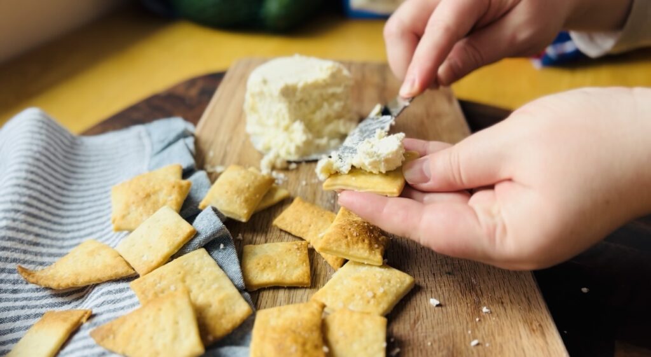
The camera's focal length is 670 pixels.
Would a 3 cm slot accommodate the square cracker at 201,290 widthwise? Answer yes or no. -> No
Quick one: depth of the square cracker at 201,290? -> 34.8 cm
